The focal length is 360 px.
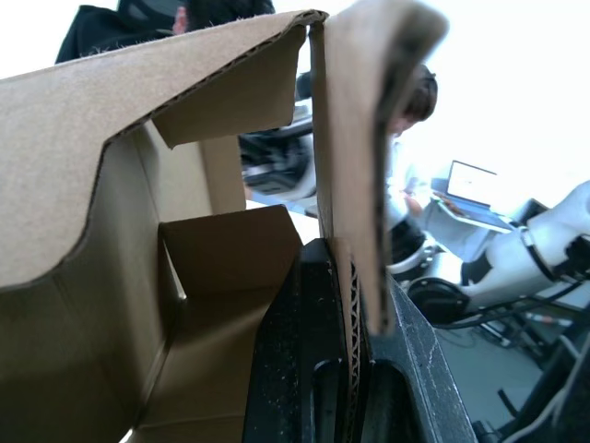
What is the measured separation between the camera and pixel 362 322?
6.6cm

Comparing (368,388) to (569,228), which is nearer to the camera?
(368,388)

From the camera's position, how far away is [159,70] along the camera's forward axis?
0.06 m

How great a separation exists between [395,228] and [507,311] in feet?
0.45

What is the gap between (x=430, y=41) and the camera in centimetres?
6.2

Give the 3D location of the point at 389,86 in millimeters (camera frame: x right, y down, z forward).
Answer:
(16, -22, 60)

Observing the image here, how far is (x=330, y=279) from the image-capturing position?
0.07m

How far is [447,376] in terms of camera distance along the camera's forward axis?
0.06 m

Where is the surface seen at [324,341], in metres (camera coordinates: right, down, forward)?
(0.005, 0.021, 0.062)

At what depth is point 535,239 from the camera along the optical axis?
1.100 feet

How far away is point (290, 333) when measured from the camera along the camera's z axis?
6.5 centimetres

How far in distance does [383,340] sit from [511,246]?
1.138 ft

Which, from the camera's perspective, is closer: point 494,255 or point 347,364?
point 347,364

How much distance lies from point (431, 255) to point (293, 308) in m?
0.36

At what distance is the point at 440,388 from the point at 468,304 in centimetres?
35.0

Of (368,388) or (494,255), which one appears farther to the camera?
(494,255)

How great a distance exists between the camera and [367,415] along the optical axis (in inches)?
2.49
